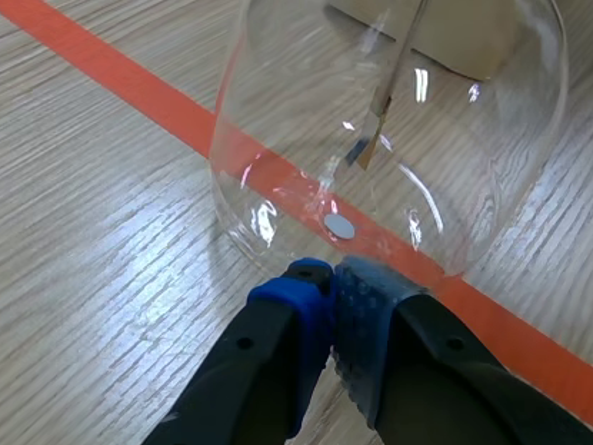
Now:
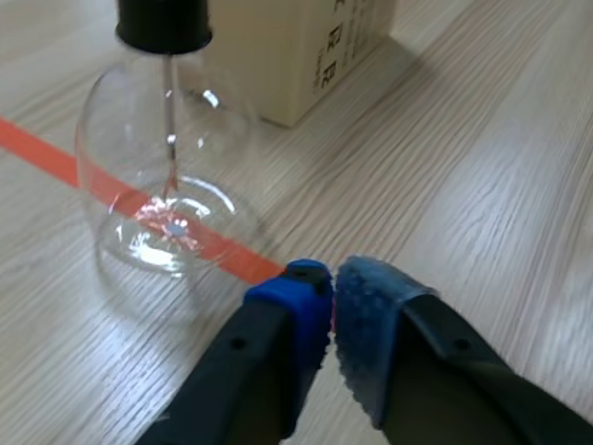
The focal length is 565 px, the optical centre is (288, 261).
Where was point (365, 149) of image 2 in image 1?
out of view
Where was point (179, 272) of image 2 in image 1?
hidden
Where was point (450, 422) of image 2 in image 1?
on the gripper
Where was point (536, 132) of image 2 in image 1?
out of view
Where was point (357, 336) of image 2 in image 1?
on the gripper
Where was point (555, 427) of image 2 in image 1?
on the gripper
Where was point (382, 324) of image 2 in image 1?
on the gripper
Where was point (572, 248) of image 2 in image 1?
out of view
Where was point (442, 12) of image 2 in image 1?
out of view
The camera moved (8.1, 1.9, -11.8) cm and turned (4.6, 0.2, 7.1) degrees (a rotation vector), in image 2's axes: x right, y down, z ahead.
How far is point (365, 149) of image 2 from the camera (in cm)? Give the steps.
Same point in image 1: out of view, so can't triangulate
Depth by eye ≈ 38.2 cm
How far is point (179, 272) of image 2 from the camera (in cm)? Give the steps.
Same point in image 1: hidden, so can't triangulate
Depth by eye ≈ 29.5 cm
